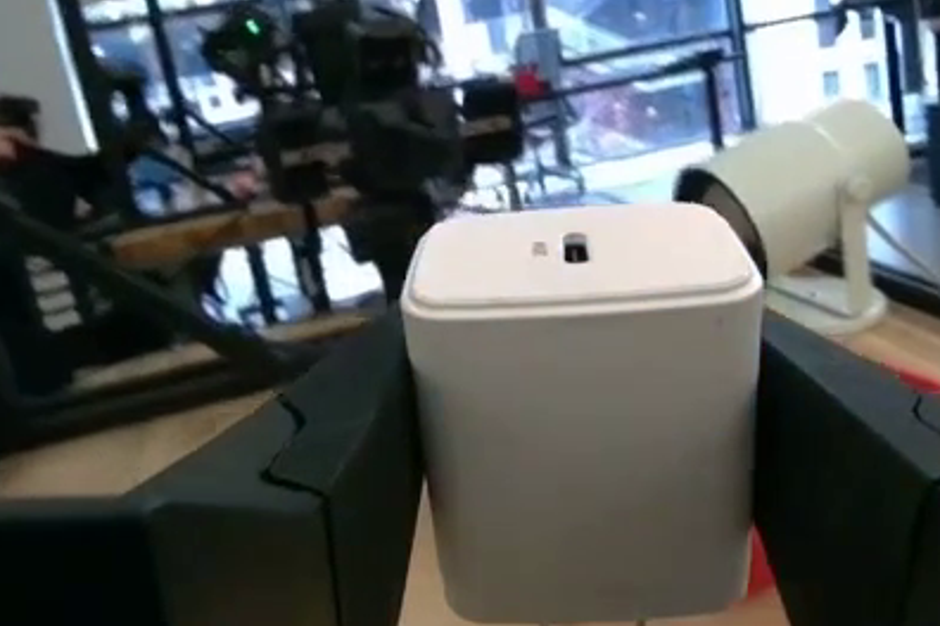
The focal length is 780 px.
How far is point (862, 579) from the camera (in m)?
0.070
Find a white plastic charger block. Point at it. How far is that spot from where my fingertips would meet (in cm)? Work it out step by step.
Where the fingertips would meet: pixel (590, 338), depth ~ 10.9 cm
White plastic charger block: pixel (580, 345), depth ~ 8.2 cm
Ahead = object depth - fingertip depth = 8.2 - 10.9 = -2.7 cm
Right of the fingertips ~ -0.4 cm
Down from the fingertips ~ -0.4 cm
Total distance = sqrt(ahead**2 + right**2 + down**2) = sqrt((-2.7)**2 + (-0.4)**2 + (-0.4)**2) = 2.8 cm
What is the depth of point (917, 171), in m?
3.709
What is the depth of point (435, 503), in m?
0.091
